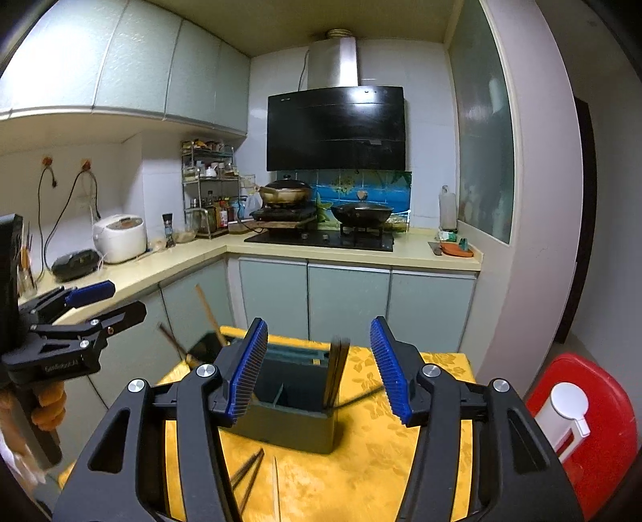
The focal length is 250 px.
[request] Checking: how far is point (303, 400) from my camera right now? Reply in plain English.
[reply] Its depth is about 315 mm.
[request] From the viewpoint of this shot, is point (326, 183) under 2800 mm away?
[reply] Yes.
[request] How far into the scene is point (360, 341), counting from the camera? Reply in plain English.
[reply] About 1127 mm.
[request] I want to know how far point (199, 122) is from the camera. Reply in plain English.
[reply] It's 1101 mm away.
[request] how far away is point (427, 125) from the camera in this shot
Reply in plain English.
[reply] I'd say 1224 mm.
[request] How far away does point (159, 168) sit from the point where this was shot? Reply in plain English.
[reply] About 1085 mm from the camera.
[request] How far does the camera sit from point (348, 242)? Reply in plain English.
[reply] It's 1170 mm away.
